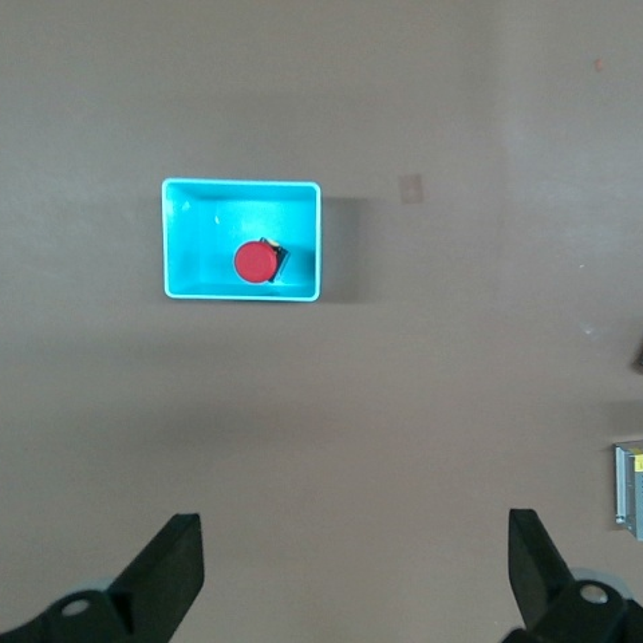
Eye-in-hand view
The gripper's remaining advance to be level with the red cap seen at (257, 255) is 31.9 centimeters.
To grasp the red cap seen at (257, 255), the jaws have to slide left.
